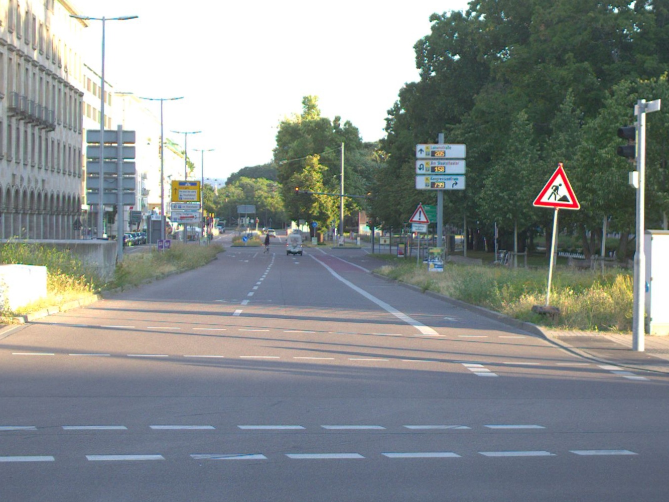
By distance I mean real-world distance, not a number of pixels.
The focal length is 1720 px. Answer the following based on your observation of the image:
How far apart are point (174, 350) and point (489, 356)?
4.60 metres

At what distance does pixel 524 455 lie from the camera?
42.5 feet

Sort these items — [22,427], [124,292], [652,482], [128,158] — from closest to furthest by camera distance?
[652,482] → [22,427] → [124,292] → [128,158]

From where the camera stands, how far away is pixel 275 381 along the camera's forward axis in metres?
19.4

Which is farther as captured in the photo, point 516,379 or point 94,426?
point 516,379

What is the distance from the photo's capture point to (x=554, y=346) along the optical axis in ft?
88.7

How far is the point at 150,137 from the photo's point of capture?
2517 inches

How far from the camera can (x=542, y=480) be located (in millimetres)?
11510

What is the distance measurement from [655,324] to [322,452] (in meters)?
16.3

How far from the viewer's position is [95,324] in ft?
92.6

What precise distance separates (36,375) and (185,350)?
166 inches

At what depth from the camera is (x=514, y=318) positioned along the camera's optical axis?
34255 millimetres

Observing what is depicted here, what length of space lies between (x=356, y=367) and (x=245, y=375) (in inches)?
82.2

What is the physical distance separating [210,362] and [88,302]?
12689mm

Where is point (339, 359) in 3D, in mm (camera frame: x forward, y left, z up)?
(22842, -66, -1427)

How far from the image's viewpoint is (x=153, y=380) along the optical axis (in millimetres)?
19083

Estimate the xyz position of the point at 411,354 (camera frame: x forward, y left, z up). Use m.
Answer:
(24.01, -1.07, -1.44)

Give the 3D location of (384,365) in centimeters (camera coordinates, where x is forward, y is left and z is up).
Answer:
(2237, -65, -148)

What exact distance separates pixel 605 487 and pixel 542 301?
2478 cm

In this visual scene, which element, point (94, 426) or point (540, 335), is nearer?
point (94, 426)

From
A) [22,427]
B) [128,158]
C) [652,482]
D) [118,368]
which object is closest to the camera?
[652,482]

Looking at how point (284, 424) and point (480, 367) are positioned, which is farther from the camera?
point (480, 367)

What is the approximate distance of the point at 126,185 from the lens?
2513 inches
